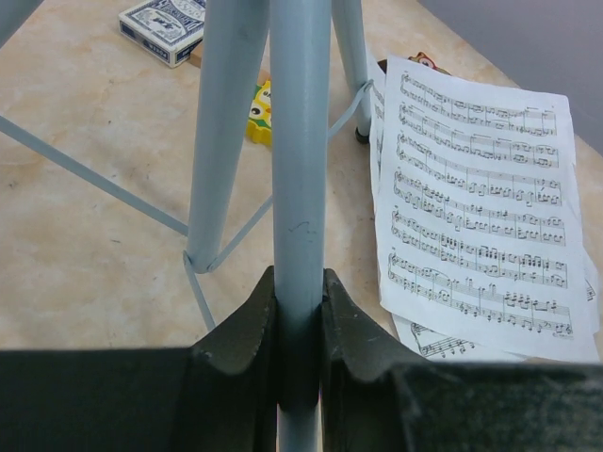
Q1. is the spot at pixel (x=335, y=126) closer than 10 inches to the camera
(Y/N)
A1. N

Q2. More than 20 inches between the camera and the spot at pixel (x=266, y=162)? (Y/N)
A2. N

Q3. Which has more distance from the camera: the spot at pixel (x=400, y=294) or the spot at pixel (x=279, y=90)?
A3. the spot at pixel (x=400, y=294)

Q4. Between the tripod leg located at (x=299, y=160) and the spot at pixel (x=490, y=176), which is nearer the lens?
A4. the tripod leg located at (x=299, y=160)

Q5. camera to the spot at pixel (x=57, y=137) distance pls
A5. around 12.4 inches

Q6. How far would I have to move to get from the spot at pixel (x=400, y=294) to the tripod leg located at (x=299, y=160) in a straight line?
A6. around 10.1 inches

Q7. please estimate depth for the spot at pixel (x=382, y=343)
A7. around 3.2 inches

